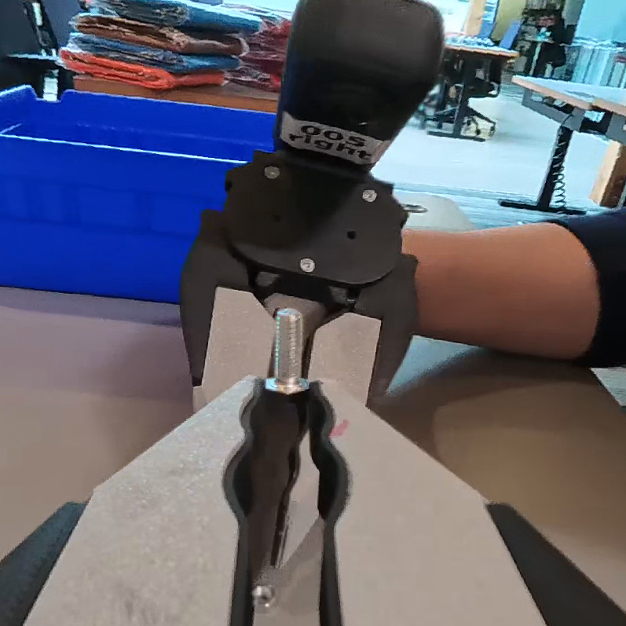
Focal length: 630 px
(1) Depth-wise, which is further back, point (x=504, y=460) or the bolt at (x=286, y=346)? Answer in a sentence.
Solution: Checking point (x=504, y=460) against the bolt at (x=286, y=346), the farther from the camera turns out to be point (x=504, y=460).
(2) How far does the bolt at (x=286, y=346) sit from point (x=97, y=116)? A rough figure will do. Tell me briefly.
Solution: From point (x=97, y=116) to the bolt at (x=286, y=346) it is 53 centimeters.
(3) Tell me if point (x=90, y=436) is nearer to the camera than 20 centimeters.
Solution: Nope
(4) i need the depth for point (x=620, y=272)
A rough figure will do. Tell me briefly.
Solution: The z-distance from the camera to point (x=620, y=272) is 37 centimeters.
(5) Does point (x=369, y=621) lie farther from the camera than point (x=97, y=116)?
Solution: Nope
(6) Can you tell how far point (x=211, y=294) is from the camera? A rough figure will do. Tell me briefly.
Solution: In camera coordinates, point (x=211, y=294) has a depth of 24 centimeters.
